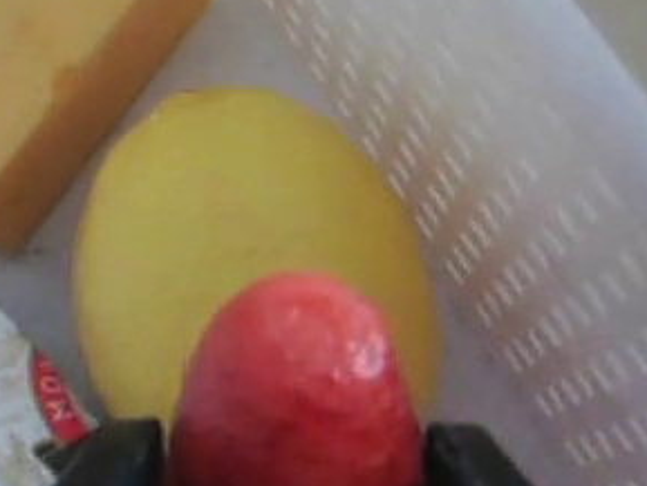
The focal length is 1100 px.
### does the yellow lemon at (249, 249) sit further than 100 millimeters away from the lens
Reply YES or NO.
YES

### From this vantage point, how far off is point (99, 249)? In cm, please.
16.0

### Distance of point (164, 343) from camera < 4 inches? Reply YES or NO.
NO

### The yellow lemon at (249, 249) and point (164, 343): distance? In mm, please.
18

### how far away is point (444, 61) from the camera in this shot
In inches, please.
6.2

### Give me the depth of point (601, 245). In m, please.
0.144

